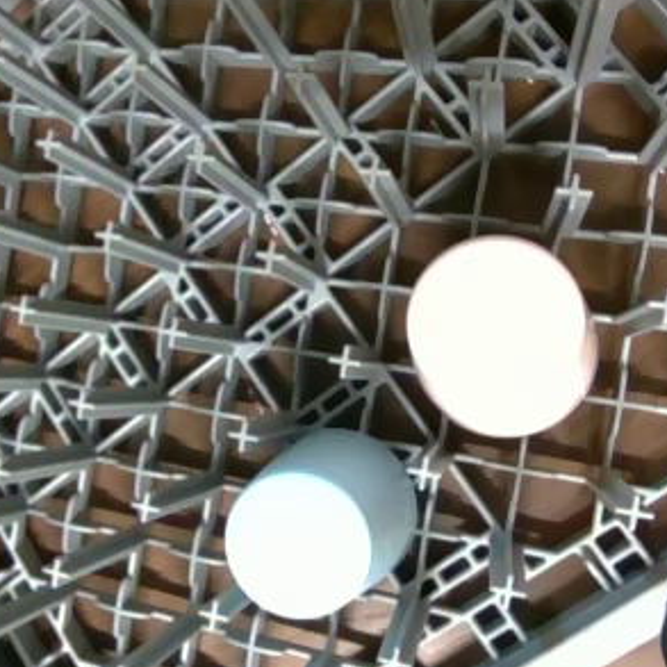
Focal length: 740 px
<question>Checking: how far is the light blue cup @ column 319, row 522 from my camera right now? In m, please. Tell me briefly.</question>
<answer>Estimated at 0.276 m.</answer>
<question>How far from the camera would you say the pink cup @ column 499, row 335 is? In m, please. Tell me briefly.</question>
<answer>Looks like 0.240 m.</answer>
<question>To grasp the light blue cup @ column 319, row 522, what opening width is needed? In m, please. Tell me briefly.</question>
<answer>About 0.059 m.</answer>
<question>How wide must the gripper open to fit around the pink cup @ column 499, row 335? In m, please. Tell me briefly.</question>
<answer>The pink cup @ column 499, row 335: about 0.058 m.</answer>
